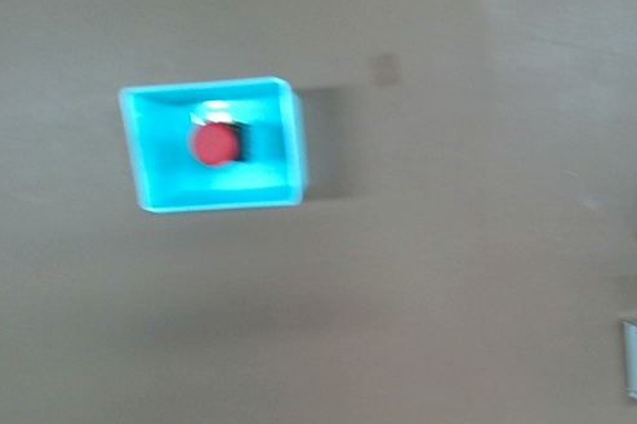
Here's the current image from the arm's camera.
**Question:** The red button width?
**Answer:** Best guess: 40 millimeters.

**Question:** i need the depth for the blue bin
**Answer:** 481 millimeters or so.

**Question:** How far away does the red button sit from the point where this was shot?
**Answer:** 429 millimeters, roughly.

